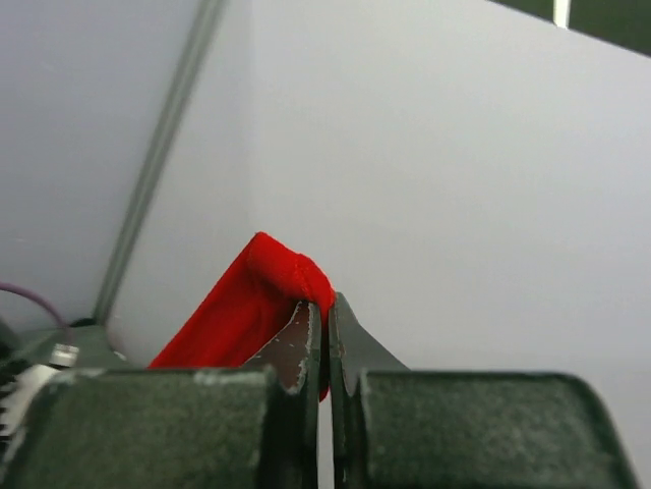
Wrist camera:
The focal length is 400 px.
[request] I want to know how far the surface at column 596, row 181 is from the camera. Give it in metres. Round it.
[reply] About 0.45m
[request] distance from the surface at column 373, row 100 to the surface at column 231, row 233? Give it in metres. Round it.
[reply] About 0.35m
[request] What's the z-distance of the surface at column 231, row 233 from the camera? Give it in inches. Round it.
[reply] About 29in
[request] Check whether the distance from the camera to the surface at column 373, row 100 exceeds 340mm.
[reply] Yep
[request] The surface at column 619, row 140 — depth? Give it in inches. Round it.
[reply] About 17in
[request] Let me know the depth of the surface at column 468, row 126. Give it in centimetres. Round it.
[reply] About 52cm
